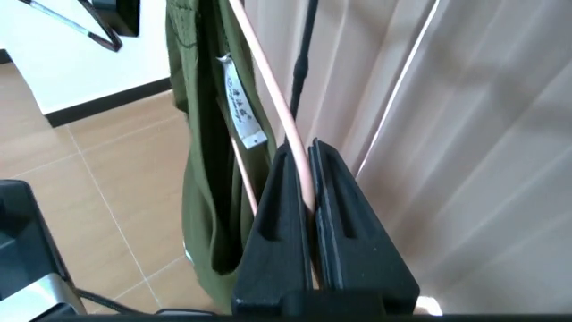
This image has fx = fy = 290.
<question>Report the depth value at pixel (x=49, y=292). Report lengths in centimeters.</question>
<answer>~39.8cm.</answer>
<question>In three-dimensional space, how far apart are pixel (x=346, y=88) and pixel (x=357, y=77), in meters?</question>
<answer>~0.062m.</answer>
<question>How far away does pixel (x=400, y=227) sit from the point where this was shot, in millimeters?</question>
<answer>~1059mm.</answer>
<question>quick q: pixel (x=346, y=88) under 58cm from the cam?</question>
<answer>No.</answer>
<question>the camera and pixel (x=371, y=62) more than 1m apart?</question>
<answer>No.</answer>
